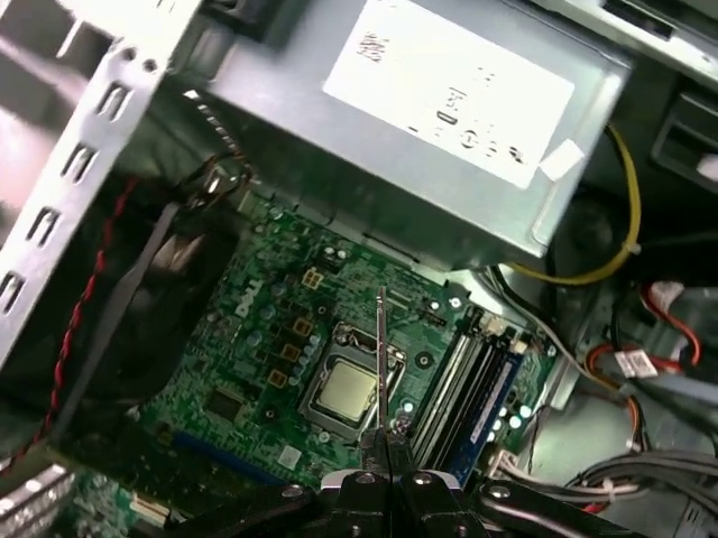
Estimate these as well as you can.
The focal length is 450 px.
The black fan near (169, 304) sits 19.0 centimetres from the camera.
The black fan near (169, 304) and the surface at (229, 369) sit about 10.9 centimetres from each other.
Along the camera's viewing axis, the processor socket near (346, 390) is 28.4 centimetres out.
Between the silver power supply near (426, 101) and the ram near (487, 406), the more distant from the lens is the ram.
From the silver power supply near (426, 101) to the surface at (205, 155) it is 11.8 centimetres.
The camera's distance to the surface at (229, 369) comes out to 28.8 centimetres.
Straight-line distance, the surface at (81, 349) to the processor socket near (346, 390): 17.0 centimetres.
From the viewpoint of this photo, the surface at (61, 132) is 29.9 centimetres away.
